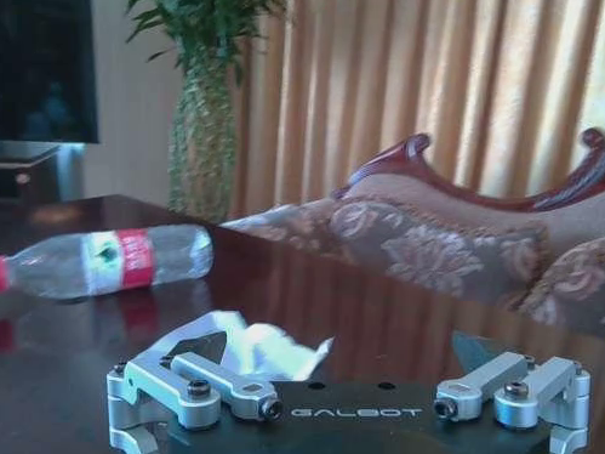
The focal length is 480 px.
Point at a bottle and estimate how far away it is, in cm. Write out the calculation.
Pixel: (97, 264)
Endpoints: (91, 231), (97, 295)
Apparent size = sqrt((97 - 91)^2 + (295 - 231)^2) = 64 px
Actual size ≈ 6.2 cm
Distance from the camera = focal length * actual size / apparent size = 480 * 6.2 / 64 = 46.5 cm
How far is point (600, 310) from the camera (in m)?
1.201
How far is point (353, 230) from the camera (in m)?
1.614
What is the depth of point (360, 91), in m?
2.467
